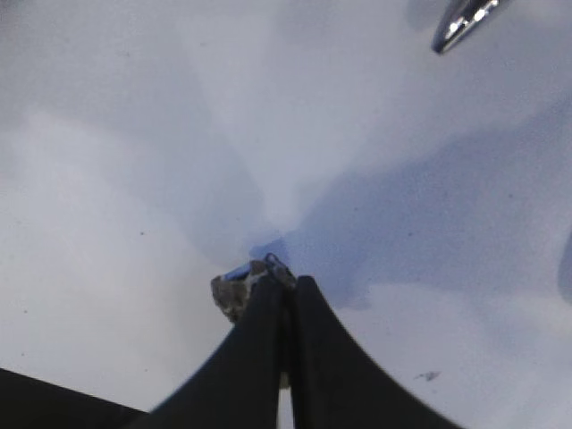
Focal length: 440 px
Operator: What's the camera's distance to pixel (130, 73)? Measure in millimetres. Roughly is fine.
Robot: ~111 mm.
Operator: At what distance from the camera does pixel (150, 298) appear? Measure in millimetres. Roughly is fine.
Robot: ~151 mm.
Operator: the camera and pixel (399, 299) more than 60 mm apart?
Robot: Yes.
